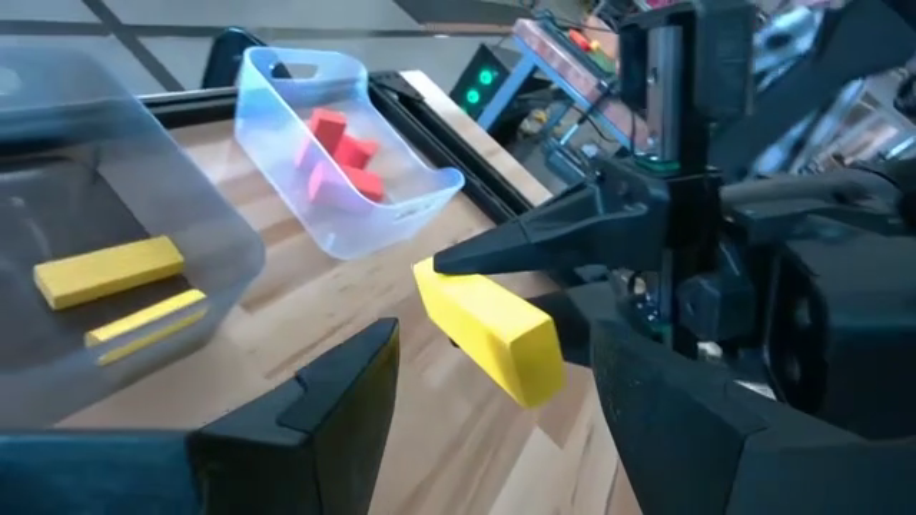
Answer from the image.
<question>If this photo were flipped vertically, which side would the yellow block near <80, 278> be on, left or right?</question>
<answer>left</answer>
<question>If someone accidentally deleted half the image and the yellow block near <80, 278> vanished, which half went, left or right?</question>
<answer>left</answer>
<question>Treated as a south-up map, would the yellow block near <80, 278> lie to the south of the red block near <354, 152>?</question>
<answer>no</answer>
